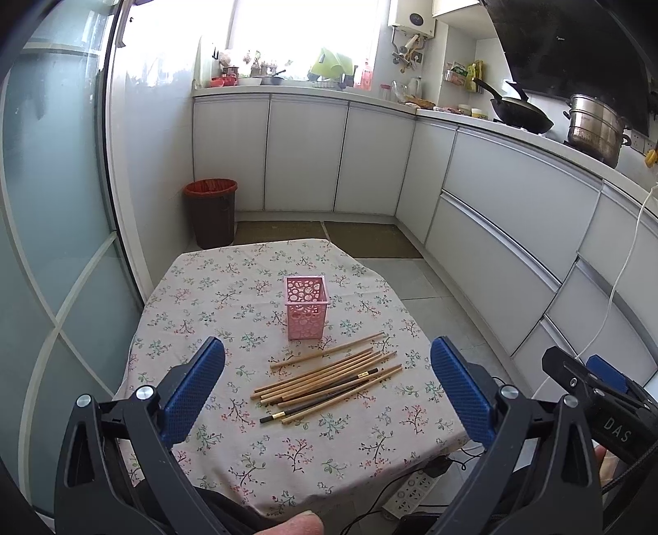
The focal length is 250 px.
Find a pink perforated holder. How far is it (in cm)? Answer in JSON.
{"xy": [305, 308], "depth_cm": 42.5}
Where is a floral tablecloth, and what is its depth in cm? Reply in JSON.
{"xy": [230, 288], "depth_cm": 56.0}
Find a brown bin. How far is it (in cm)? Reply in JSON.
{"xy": [212, 214], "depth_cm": 103.9}
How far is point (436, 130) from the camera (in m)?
1.024
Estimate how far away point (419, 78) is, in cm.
137.2
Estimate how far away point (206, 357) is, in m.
0.093
